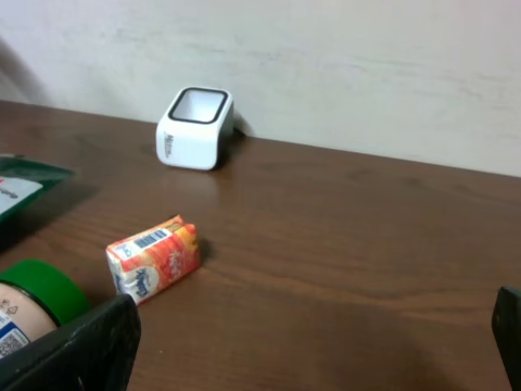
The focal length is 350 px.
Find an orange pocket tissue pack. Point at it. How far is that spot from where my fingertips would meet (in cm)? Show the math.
Where the fingertips would meet: pixel (308, 323), depth ≈ 9.5 cm
Orange pocket tissue pack: pixel (152, 259), depth ≈ 28.5 cm
Forward = object depth − fingertip depth = 28.5 − 9.5 = 19.0 cm
Right of the fingertips ≈ -12.7 cm
Down from the fingertips ≈ 1.8 cm
Straight-line distance = √(forward² + right² + down²) = √(19.0² + (-12.7)² + 1.8²) = 22.9 cm
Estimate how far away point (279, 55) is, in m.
0.562
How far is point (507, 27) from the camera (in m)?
0.496
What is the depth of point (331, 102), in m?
0.585
